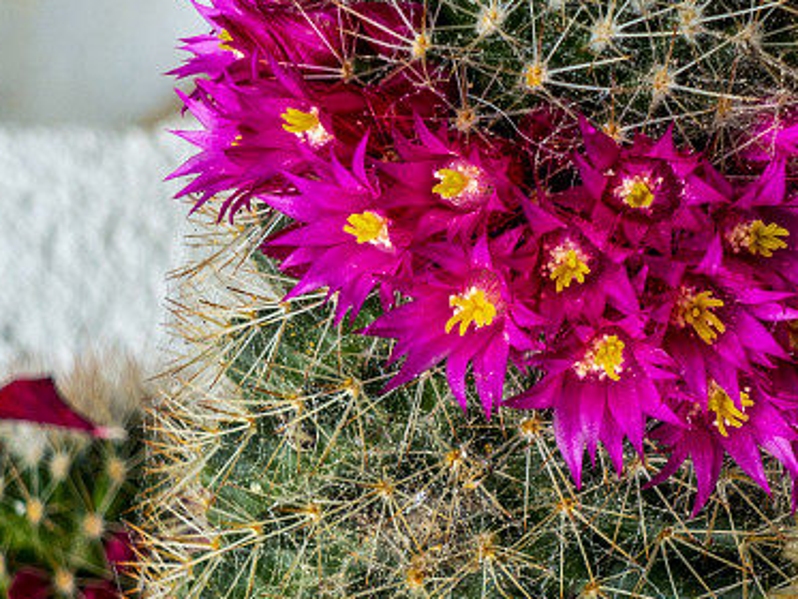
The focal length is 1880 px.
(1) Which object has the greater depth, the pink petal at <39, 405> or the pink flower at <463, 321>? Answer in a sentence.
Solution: That would be the pink petal.
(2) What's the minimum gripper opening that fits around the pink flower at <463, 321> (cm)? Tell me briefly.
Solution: 1.5 centimeters or so.
